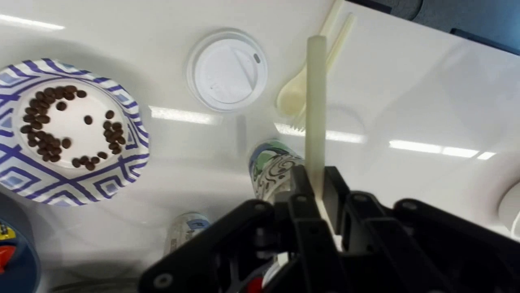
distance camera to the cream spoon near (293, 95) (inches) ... 14.2
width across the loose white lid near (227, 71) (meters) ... 0.089
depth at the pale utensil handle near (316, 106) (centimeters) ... 15.9
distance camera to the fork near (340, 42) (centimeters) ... 35.5
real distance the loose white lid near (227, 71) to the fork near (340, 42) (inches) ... 5.6
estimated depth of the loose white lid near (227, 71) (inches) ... 12.5
